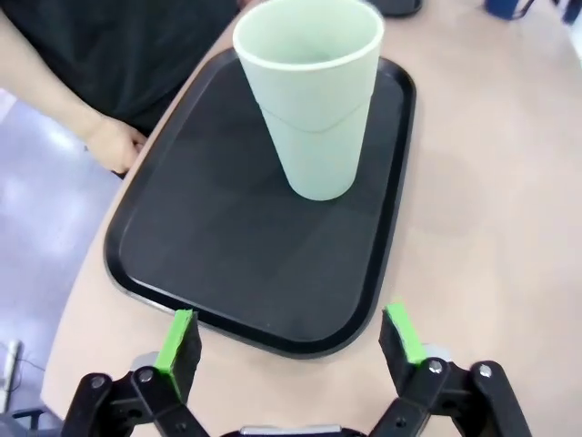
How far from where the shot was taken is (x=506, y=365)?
21.8 centimetres

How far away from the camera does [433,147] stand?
310mm

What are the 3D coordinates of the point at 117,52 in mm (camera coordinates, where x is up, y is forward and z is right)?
(244, 380, -246)

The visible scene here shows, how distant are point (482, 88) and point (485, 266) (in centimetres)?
23.1

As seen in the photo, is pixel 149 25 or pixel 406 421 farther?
pixel 149 25

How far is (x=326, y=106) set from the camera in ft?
0.58

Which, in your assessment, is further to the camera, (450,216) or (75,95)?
(75,95)

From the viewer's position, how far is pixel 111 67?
1.285 feet

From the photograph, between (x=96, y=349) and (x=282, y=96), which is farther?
(x=96, y=349)

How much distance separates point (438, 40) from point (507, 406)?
46.6 cm

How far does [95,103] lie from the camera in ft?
1.38

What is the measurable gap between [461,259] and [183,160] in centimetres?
29.2

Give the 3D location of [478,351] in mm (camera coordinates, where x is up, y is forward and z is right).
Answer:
(-106, 227, 156)

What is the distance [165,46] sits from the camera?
1.367 ft

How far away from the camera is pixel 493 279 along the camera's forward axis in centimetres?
24.9

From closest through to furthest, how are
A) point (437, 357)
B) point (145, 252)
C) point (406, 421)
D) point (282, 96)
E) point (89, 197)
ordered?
point (406, 421) → point (437, 357) → point (282, 96) → point (145, 252) → point (89, 197)

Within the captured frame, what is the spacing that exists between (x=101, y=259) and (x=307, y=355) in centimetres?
23.1

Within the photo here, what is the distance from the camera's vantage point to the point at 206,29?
44.8 cm

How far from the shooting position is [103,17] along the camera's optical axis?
0.33m

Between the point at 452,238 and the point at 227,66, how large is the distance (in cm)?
33.9

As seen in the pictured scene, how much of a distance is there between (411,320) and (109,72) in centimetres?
49.2

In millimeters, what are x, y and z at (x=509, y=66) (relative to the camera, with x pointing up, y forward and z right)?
(220, 352, 308)

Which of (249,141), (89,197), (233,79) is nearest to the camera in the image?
(249,141)
